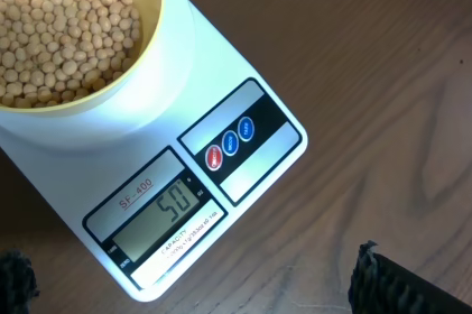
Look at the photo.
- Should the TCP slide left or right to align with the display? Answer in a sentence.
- In this image, the display sits on the gripper's left.
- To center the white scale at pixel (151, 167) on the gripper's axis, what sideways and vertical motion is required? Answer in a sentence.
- The sideways and vertical offset from the gripper's axis to the white scale at pixel (151, 167) is 2.6 centimeters left and 3.5 centimeters down.
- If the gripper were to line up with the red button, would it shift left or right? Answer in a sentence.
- Compared with the jaws, the red button is off to the right.
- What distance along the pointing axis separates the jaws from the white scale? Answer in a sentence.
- Ignoring sideways offset, the white scale is ahead of the fingertips along the tool axis by 11.9 centimeters.
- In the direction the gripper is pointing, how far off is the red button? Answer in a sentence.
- The approach-axis offset between the TCP and the red button is 13.2 centimeters.
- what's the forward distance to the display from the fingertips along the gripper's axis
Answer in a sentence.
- The gripper's remaining advance to be level with the display is 11.0 centimeters.
